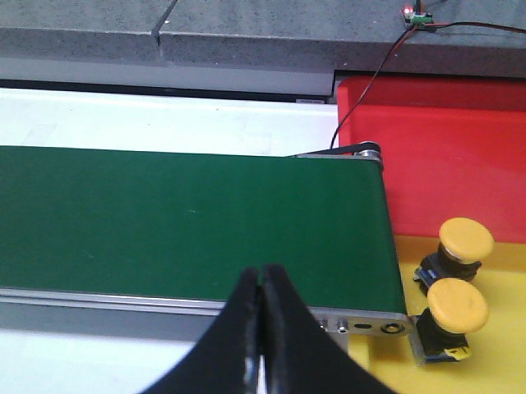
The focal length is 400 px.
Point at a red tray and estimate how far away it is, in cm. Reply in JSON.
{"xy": [449, 135], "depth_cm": 49.5}
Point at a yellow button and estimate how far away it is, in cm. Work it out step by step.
Pixel: (457, 305)
Edges: (429, 305), (486, 305)
Span in the image = 486 - 429 = 57 px
Physical span ≈ 3.6 cm
Distance = focal length × physical span / span in the image = 400 × 3.6 / 57 = 25.3 cm
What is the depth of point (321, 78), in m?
0.527
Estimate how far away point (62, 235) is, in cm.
32.0
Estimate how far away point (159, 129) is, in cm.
51.5
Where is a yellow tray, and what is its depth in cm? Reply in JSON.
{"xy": [494, 369], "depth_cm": 30.8}
